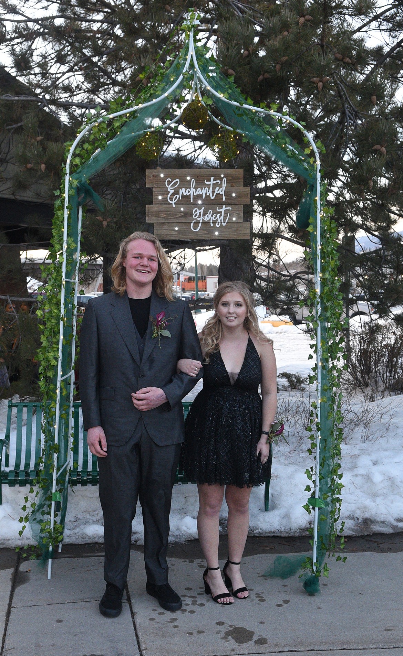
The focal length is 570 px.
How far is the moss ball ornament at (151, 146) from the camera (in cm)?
420.7
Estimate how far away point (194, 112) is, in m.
4.340
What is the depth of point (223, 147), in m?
4.199
